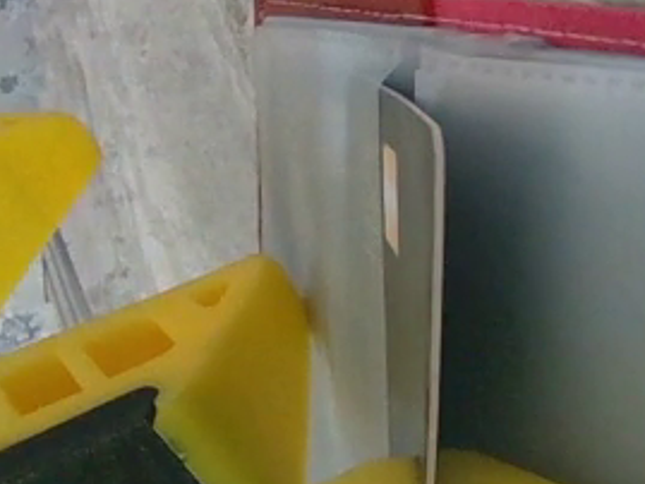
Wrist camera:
### what depth is the credit card at (408, 291) at
Report lengths in millimeters. A rough figure will do.
Roughly 108 mm.

### What's the distance to pixel (392, 226) from the camera position? Report lengths in millimeters. A rough figure will do.
I'd estimate 115 mm.

### Which lies at the greater depth: pixel (605, 183) or pixel (257, 73)?
Pixel (257, 73) is the farther one.

### What's the depth of pixel (152, 192) in this frame? Report lengths in millimeters. A rough figure will do.
Depth: 287 mm.

